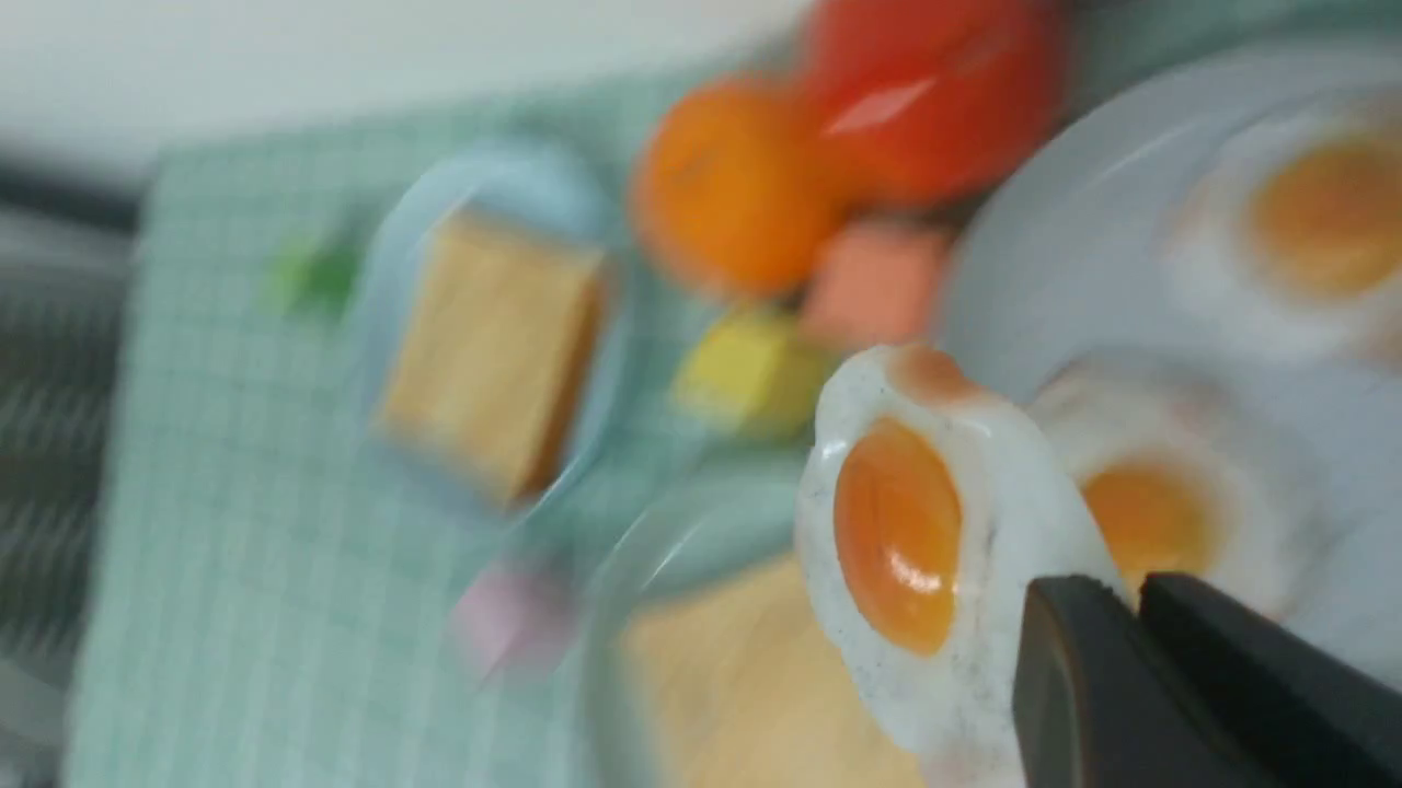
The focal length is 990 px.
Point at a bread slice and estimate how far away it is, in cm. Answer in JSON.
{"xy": [508, 310], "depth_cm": 44.4}
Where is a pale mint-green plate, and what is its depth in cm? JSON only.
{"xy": [717, 526], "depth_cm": 38.0}
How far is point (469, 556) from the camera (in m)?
0.48
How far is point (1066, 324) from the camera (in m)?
0.30
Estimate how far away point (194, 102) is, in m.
0.62
